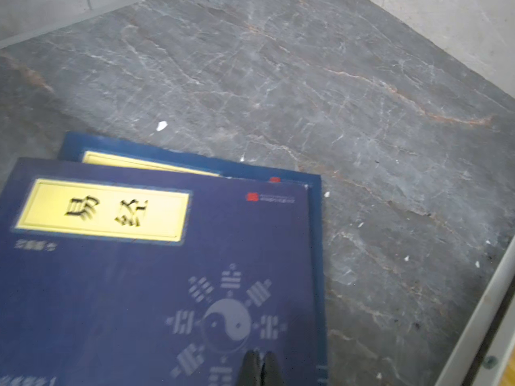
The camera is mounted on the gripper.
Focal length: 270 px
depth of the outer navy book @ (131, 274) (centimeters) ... 14.7
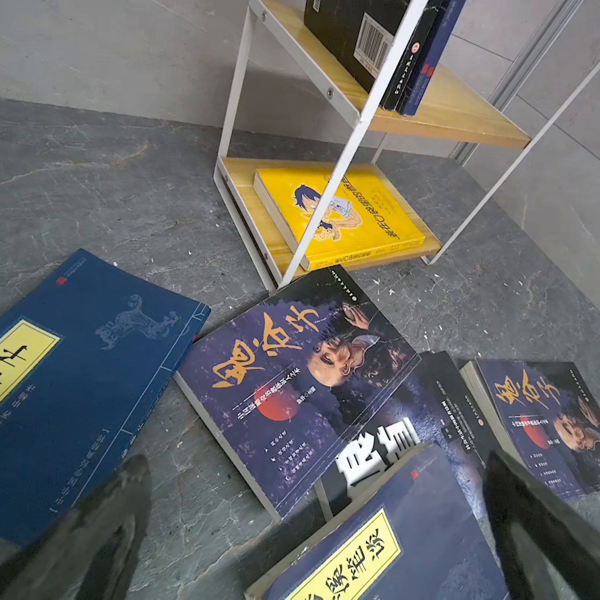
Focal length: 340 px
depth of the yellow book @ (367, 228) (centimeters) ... 44.3
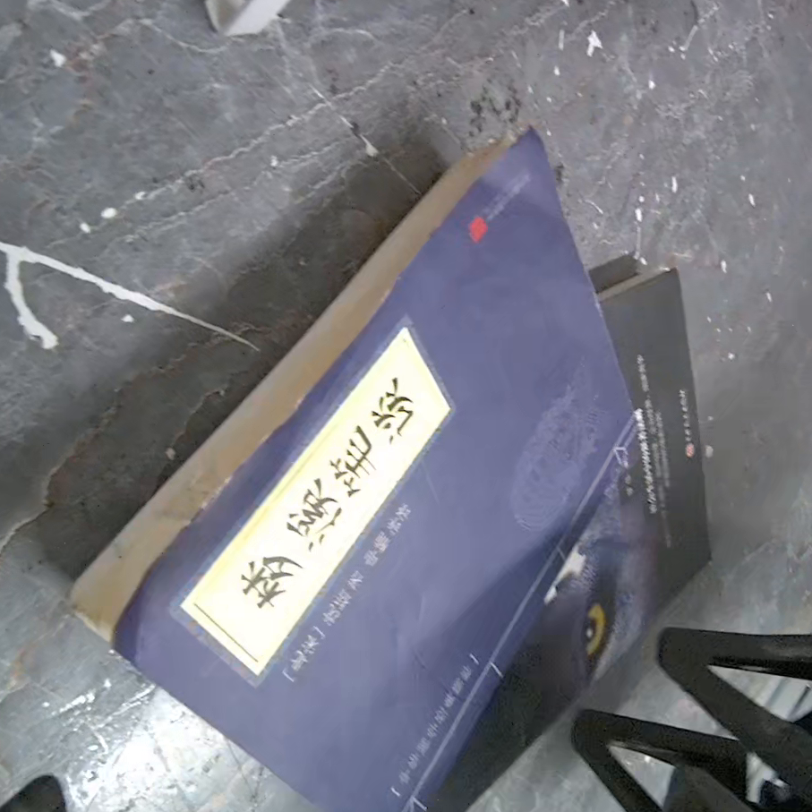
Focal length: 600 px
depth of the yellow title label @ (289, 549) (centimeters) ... 15.6
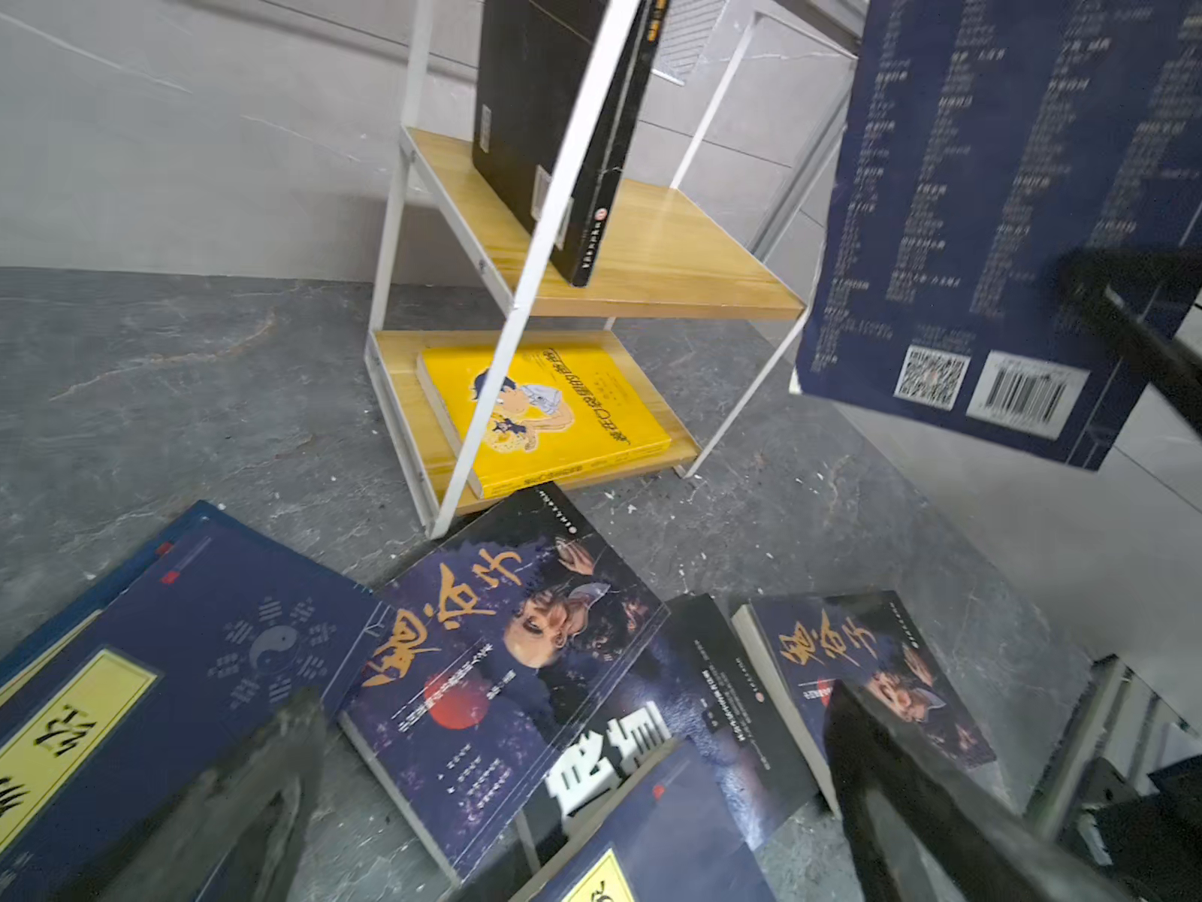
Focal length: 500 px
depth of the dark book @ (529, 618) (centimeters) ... 34.4
